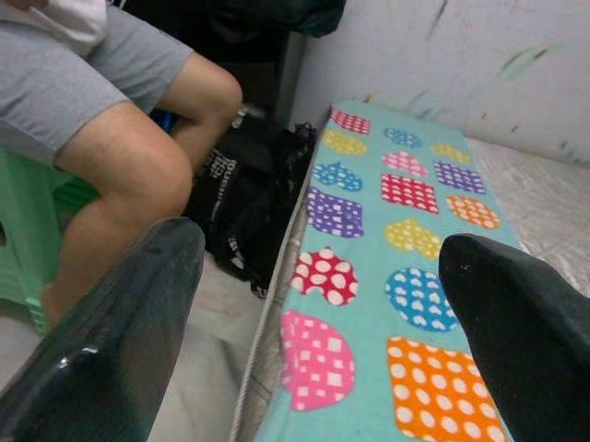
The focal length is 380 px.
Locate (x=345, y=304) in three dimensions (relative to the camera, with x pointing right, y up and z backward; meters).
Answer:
(0.068, -0.122, -0.553)

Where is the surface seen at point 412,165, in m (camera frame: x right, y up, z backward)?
(0.303, 0.148, -1.002)

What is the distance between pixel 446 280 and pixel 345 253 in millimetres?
549

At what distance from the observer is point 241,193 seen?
1.077 metres

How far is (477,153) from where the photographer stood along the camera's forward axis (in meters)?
1.218

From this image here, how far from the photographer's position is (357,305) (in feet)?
1.827

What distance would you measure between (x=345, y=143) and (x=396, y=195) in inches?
9.45

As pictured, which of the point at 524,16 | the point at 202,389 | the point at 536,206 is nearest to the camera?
the point at 202,389

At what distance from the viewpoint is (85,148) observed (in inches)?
20.11

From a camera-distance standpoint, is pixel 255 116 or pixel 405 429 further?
pixel 255 116

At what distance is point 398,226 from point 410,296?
0.631ft

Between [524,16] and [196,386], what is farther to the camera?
[524,16]

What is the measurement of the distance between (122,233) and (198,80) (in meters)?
0.388

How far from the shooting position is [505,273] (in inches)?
2.97

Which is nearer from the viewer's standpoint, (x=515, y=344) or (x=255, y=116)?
(x=515, y=344)

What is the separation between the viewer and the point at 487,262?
0.082m

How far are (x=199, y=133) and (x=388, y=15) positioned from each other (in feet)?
2.538

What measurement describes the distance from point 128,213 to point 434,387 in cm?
47.0

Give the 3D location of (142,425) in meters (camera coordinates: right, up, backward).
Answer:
(-0.029, -0.038, -0.069)

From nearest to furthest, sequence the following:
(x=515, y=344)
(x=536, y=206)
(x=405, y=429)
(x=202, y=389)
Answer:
(x=515, y=344) < (x=405, y=429) < (x=202, y=389) < (x=536, y=206)

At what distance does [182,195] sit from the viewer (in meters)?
0.554

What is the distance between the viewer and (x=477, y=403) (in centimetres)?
46.6

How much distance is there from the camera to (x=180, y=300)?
0.083 meters
